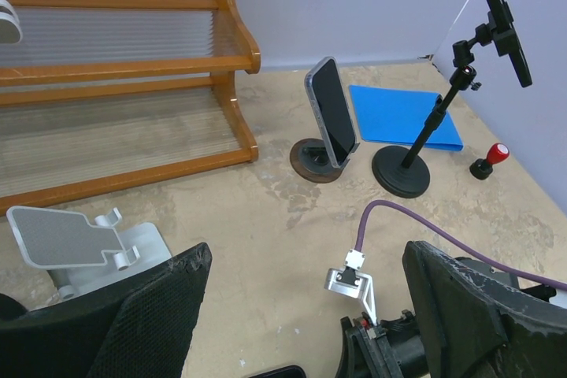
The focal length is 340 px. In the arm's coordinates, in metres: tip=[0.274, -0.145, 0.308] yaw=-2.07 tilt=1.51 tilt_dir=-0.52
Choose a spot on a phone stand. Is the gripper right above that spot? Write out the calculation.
Phone stand: pixel (72, 235)
Where the gripper would land: (244, 375)
Offset right in the picture: about -0.180 m
Offset up in the picture: about 0.088 m
Picture right, in the arm's axes = (cos(yaw), sin(yaw)) = (cos(-2.07), sin(-2.07)) = (-0.479, -0.878)
Picture up, in the arm's axes = (-sin(yaw), cos(yaw)) = (0.878, -0.479)
Move = offset right * picture right + offset up * picture up = -0.180 * (-0.479, -0.878) + 0.088 * (0.878, -0.479) = (0.163, 0.116) m
New position = tip + move = (0.274, -0.145) + (0.163, 0.116) = (0.437, -0.029) m
Distance to move = sqrt(0.163^2 + 0.116^2) = 0.200 m
Lined up (within 0.02 m)? 0.200 >= 0.02, so no
